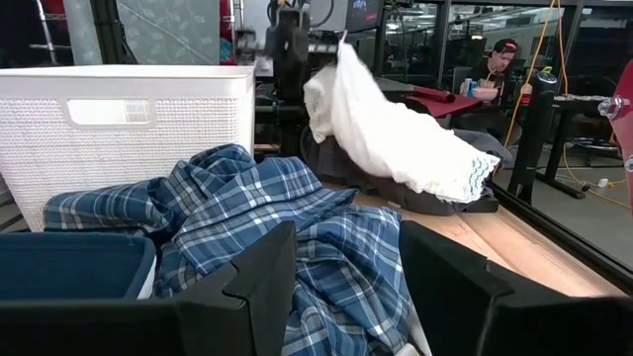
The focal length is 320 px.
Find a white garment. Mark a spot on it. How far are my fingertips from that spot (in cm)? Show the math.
Where the fingertips would meet: pixel (351, 233), depth ≈ 10.9 cm
White garment: pixel (394, 141), depth ≈ 49.5 cm
Forward = object depth − fingertip depth = 49.5 − 10.9 = 38.6 cm
Right of the fingertips ≈ 10.3 cm
Down from the fingertips ≈ -7.6 cm
Straight-line distance = √(forward² + right² + down²) = √(38.6² + 10.3² + (-7.6)²) = 40.7 cm
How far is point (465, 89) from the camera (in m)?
3.08
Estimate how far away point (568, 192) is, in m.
3.04
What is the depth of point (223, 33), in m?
2.29
